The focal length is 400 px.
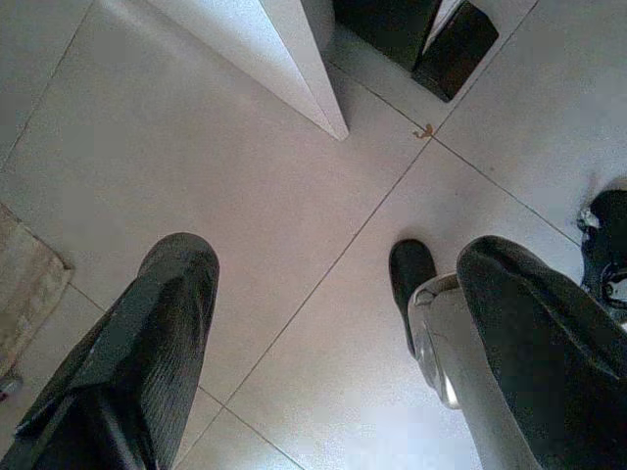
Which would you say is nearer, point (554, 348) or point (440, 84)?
point (554, 348)

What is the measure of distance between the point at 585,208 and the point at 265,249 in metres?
0.489

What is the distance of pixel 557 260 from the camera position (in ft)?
1.933

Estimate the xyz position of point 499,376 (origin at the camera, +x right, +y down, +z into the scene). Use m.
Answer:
(0.040, 0.031, 0.087)

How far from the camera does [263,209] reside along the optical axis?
0.650 metres

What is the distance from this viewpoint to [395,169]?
61.6cm

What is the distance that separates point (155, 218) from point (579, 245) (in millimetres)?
673

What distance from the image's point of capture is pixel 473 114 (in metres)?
0.591

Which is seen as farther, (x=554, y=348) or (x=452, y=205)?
(x=452, y=205)

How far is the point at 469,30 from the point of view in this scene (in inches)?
21.89

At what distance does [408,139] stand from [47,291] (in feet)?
2.285

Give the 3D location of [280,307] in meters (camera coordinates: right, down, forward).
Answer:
(-0.061, 0.121, 0.659)

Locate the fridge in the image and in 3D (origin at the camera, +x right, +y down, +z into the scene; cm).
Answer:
(294, 68), at (-1.8, -12.8, 30.3)

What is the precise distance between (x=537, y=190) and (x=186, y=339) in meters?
0.627

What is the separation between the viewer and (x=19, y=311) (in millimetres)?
748

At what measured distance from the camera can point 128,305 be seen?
2.71 inches

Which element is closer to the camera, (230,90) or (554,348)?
(554,348)

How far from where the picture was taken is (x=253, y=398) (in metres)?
0.682
